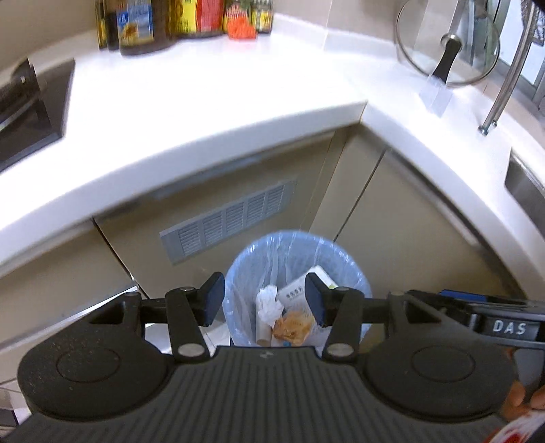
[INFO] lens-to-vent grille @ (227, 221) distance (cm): 37.8
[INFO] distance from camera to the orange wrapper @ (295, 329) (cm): 43.6
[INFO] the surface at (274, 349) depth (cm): 6.1
